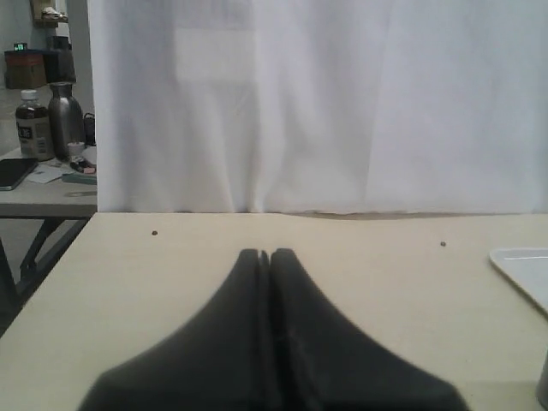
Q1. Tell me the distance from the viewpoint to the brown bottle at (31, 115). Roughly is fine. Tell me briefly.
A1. The camera sees the brown bottle at (31, 115) at a depth of 96 cm.

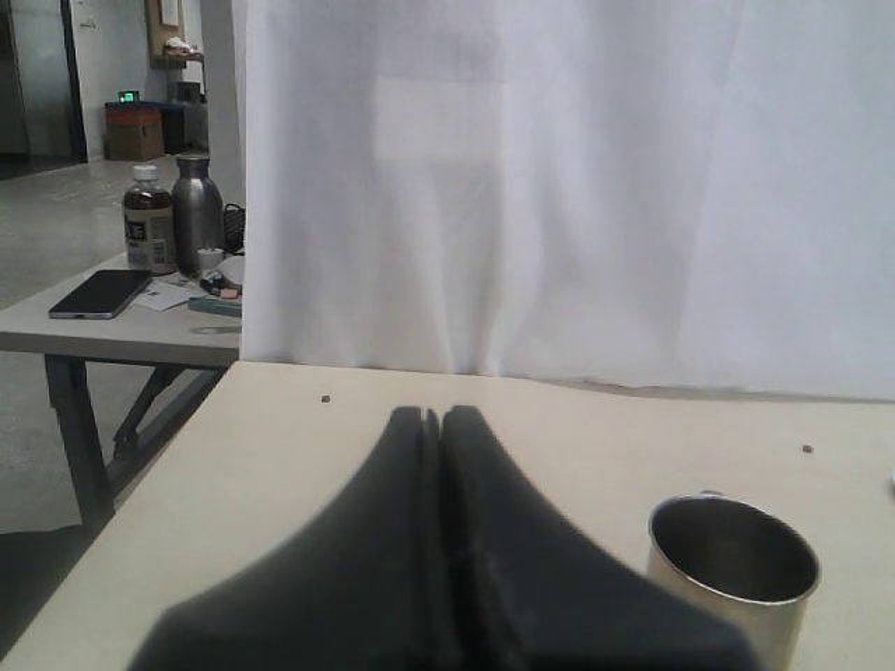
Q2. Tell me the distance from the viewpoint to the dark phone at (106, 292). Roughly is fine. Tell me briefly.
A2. The camera sees the dark phone at (106, 292) at a depth of 91 cm.

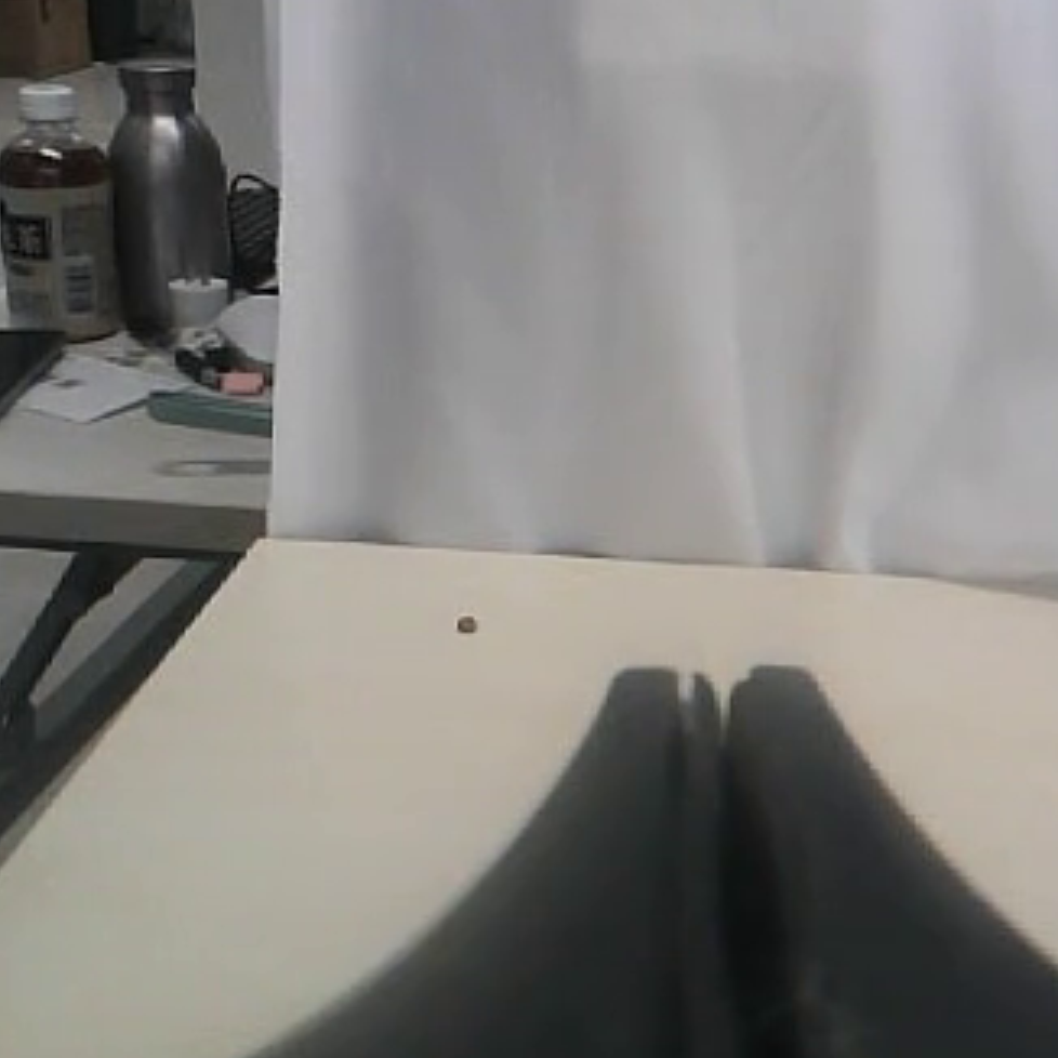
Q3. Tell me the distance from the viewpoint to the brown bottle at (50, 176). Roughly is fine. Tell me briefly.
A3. The camera sees the brown bottle at (50, 176) at a depth of 99 cm.

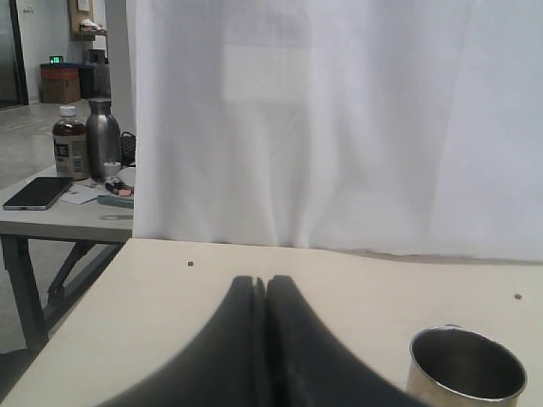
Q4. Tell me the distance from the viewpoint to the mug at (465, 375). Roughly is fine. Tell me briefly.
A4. The camera sees the mug at (465, 375) at a depth of 40 cm.

